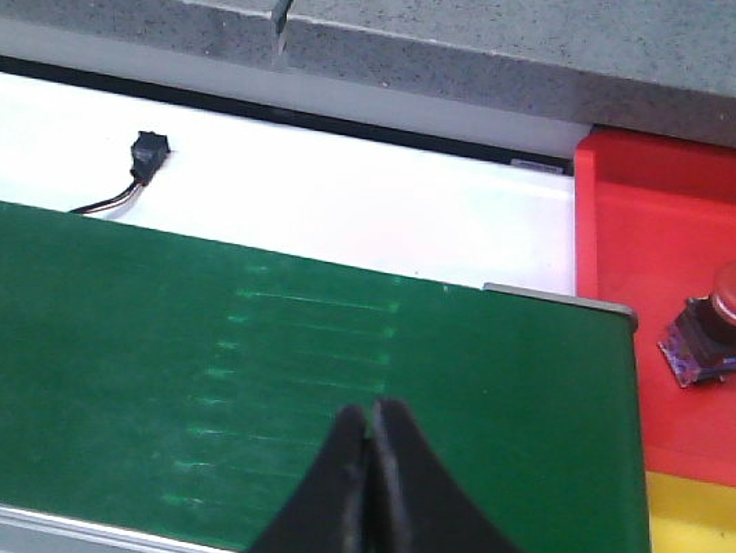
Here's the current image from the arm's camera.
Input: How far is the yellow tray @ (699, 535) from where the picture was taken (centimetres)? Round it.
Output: approximately 34 centimetres
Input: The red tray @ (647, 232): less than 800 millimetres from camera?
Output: yes
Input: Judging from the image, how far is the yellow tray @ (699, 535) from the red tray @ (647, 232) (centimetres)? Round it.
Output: approximately 21 centimetres
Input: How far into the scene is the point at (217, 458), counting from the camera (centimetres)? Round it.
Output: approximately 29 centimetres
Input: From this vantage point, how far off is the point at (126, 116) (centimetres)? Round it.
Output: approximately 50 centimetres
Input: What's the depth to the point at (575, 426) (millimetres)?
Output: approximately 304 millimetres
